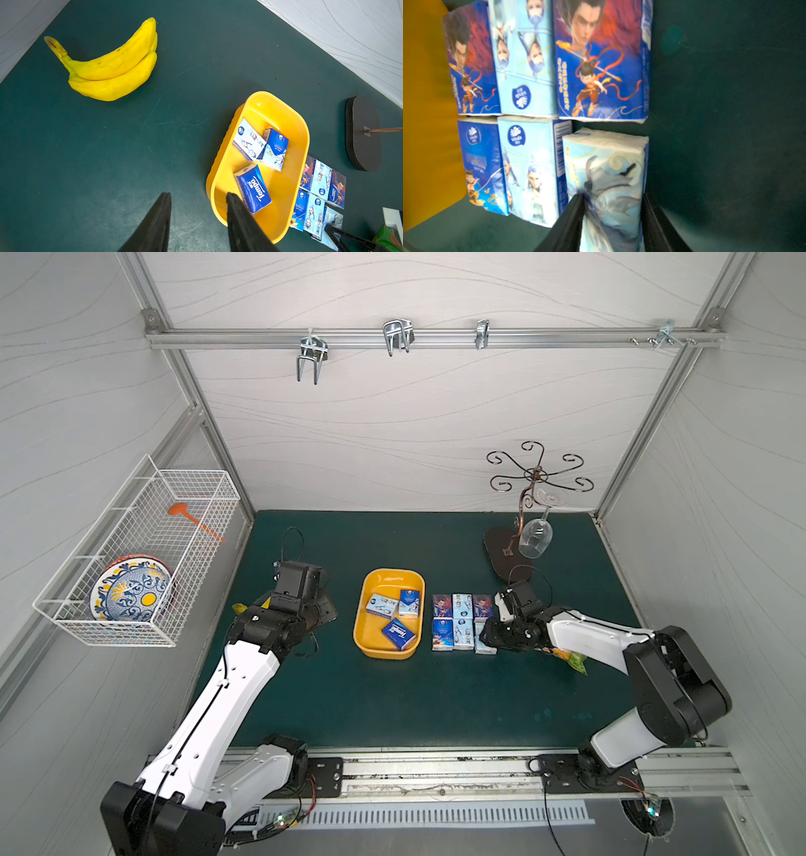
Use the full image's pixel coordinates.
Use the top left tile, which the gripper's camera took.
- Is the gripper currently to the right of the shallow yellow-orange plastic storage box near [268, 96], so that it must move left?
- Nope
